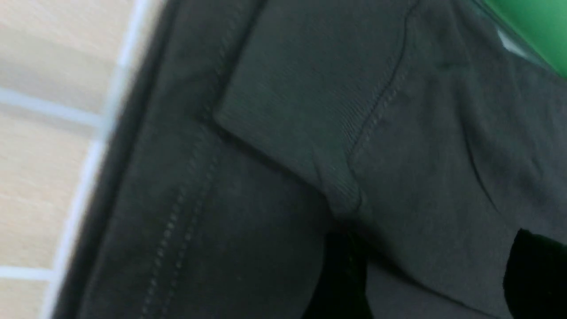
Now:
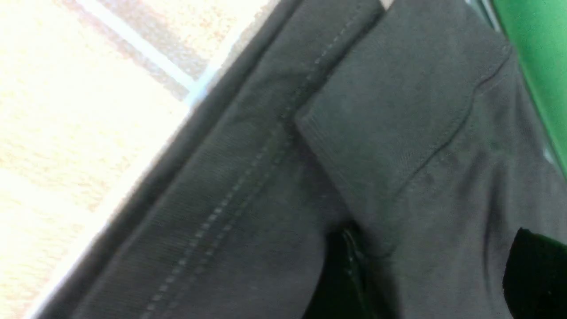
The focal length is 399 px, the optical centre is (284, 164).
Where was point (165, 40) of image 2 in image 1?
[51, 89]
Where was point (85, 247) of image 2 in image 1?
[51, 300]
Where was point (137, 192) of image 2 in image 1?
[82, 237]
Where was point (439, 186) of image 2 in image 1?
[400, 124]
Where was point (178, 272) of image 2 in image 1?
[153, 293]
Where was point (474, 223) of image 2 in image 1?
[451, 146]
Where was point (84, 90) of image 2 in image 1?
out of view
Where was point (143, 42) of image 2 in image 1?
[30, 100]
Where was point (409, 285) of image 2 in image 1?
[398, 226]
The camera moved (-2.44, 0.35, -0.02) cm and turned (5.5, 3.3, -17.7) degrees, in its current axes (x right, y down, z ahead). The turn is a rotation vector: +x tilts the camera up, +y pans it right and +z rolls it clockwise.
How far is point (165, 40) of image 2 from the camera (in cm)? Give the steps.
Same point in image 1: (51, 89)
Lens distortion: small
With the camera's turn undone = (51, 89) rotated by (-5.5, -3.3, 17.7) degrees = (54, 54)
Parallax in x = 54 − 165 = -111 px
Pixels from centre = 54 − 284 = -230 px
Depth = (focal length × move right − pixels from centre × move ahead) / parallax = (399 × (-2.44) − (-230) × (-0.02)) / (-111) = (-973.56 − 4.6) / (-111) = -978.16 / (-111) = 8.8 cm
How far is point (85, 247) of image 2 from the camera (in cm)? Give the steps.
Same point in image 1: (51, 300)
Lens distortion: small
With the camera's turn undone = (51, 300) rotated by (-5.5, -3.3, 17.7) degrees = (-27, 262)
Parallax in x = -27 − 85 = -112 px
Pixels from centre = -27 − 284 = -311 px
Depth = (focal length × move right − pixels from centre × move ahead) / parallax = (399 × (-2.44) − (-311) × (-0.02)) / (-112) = (-973.56 − 6.22) / (-112) = -979.78 / (-112) = 8.7 cm
